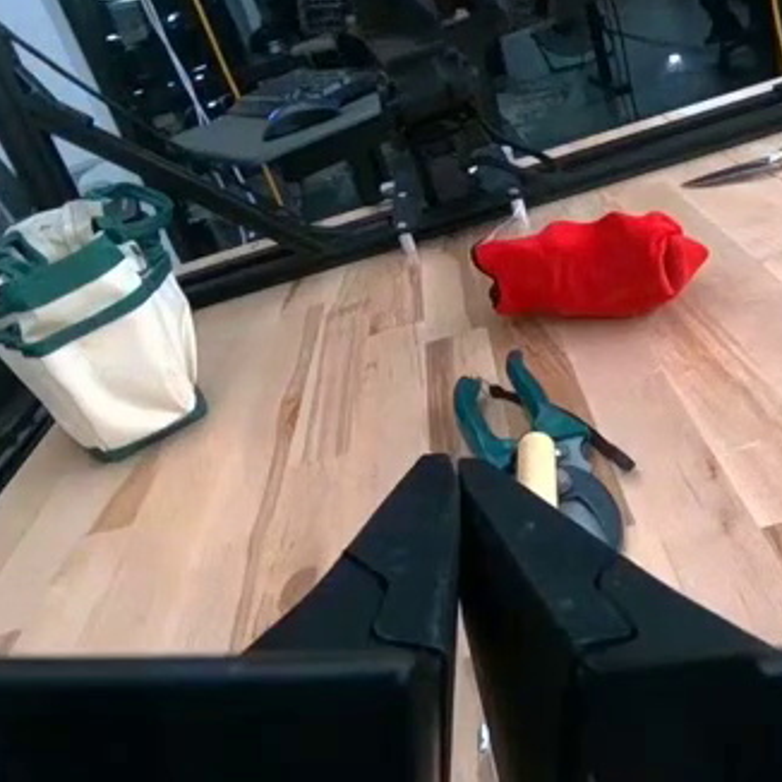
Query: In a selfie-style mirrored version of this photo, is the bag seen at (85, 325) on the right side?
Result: yes
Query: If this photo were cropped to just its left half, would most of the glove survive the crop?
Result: no
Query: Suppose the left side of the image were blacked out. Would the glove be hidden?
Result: no
